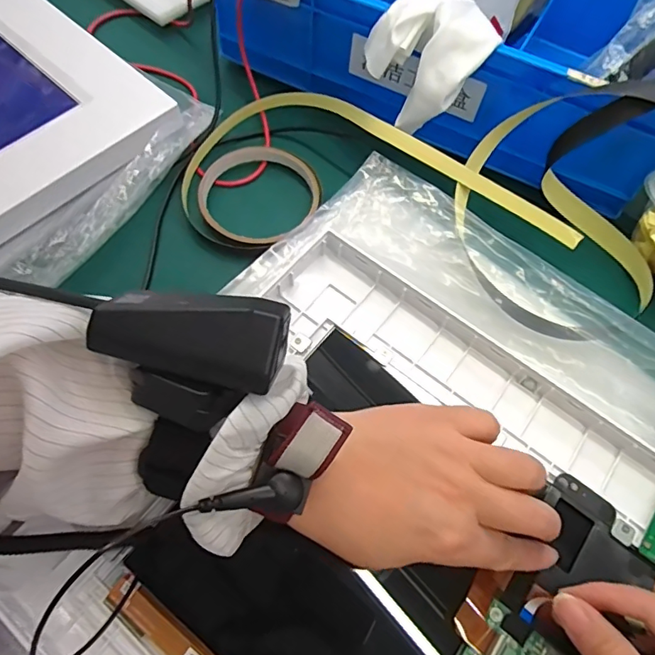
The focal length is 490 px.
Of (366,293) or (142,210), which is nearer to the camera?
(366,293)

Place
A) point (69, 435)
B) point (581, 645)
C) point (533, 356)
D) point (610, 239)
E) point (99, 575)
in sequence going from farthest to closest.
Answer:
point (610, 239) > point (533, 356) > point (99, 575) > point (581, 645) > point (69, 435)

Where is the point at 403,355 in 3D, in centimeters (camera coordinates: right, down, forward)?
(4.4, 1.6, 29.0)

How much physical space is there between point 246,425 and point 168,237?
0.661 ft

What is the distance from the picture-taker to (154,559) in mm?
491

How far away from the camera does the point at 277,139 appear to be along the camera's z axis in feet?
1.27

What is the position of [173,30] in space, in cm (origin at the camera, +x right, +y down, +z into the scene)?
(-13.9, -26.7, 44.3)

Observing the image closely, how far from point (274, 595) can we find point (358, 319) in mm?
340

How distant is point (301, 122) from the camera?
1.260 ft

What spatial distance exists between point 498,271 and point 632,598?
178 mm

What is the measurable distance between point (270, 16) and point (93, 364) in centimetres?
30.3

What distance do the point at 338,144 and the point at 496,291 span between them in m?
0.17

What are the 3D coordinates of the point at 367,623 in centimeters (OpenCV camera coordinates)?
(3.8, 28.4, 47.4)

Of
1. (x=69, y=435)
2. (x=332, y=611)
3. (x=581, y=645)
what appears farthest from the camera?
(x=332, y=611)

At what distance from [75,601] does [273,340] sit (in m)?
0.16

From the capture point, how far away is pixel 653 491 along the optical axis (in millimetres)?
260

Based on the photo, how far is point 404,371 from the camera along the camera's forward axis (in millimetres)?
287

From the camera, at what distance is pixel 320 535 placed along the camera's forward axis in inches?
8.09

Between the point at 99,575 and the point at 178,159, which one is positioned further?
the point at 178,159

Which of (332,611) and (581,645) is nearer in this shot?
(581,645)

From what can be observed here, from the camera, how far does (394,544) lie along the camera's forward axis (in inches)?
7.99

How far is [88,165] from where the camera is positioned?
33.3cm

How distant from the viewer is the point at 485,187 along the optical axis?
324mm
